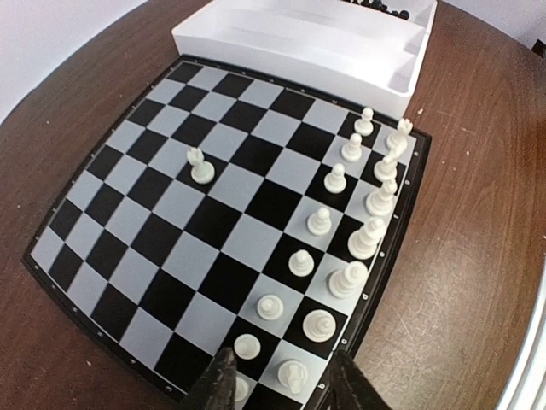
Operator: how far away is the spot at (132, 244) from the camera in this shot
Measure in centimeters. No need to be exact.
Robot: 19 cm
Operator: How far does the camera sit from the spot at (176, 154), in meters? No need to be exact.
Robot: 0.23 m
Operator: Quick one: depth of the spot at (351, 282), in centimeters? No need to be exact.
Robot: 14 cm
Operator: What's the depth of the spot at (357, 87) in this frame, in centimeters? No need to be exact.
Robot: 23 cm
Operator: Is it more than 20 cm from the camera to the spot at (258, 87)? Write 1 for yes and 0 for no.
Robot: 1
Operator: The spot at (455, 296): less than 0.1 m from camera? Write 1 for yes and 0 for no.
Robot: 0
